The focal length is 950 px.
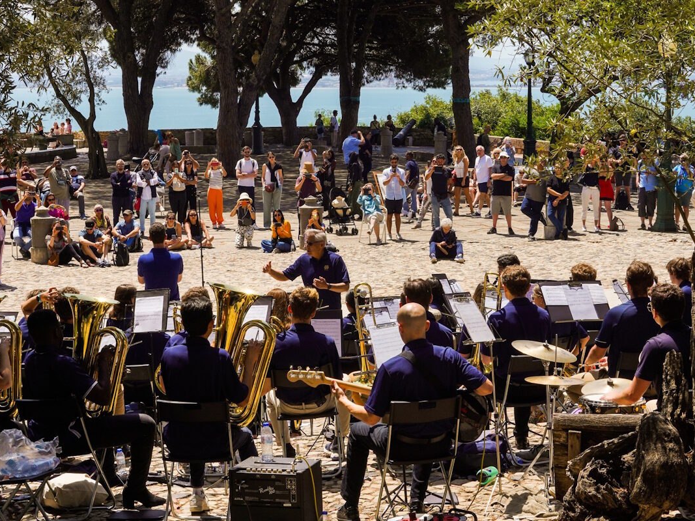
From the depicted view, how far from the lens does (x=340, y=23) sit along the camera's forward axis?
116 ft

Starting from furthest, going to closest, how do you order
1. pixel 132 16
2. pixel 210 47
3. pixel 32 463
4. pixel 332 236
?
pixel 210 47 > pixel 132 16 > pixel 332 236 > pixel 32 463

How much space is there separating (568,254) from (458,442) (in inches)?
456

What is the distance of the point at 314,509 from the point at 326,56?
38.2m

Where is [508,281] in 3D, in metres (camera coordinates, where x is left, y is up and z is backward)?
(-1.29, -0.16, -7.67)

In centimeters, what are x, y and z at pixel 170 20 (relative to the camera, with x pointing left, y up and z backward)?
(677, 921, -3638)

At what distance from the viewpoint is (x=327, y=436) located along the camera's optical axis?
858 cm

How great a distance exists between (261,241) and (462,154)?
18.3 ft

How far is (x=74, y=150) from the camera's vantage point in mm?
36813

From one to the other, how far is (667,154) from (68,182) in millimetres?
19194

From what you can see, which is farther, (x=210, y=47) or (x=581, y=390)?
(x=210, y=47)

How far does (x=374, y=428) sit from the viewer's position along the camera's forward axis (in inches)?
251

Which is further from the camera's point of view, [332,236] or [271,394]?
[332,236]

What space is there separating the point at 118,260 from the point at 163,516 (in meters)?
11.8

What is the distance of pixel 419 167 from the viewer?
33.4m

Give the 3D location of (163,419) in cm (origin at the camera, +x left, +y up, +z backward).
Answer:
(124, -108, -640)

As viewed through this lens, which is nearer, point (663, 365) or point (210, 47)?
point (663, 365)

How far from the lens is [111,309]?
845 cm

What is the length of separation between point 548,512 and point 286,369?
2146 mm

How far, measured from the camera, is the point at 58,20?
888 cm

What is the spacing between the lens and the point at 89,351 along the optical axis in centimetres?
666

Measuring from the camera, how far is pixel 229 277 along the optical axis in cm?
1634

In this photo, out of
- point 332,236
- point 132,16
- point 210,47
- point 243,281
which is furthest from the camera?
point 210,47
